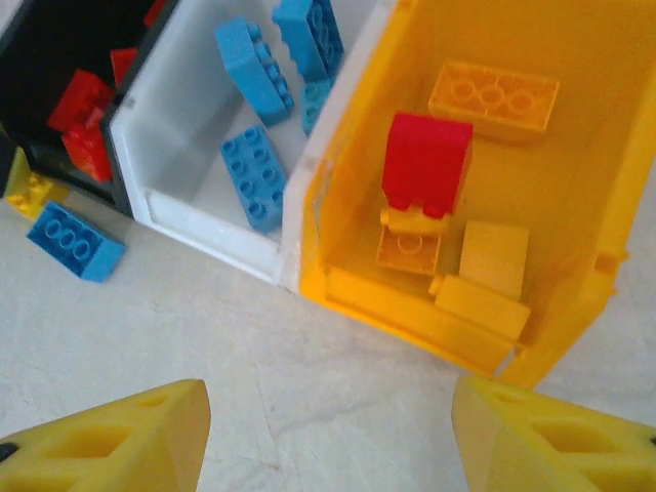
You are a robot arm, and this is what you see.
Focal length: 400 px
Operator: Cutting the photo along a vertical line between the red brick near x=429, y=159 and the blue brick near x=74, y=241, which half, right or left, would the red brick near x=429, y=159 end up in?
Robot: Right
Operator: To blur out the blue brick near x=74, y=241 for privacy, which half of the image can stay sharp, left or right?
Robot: Right
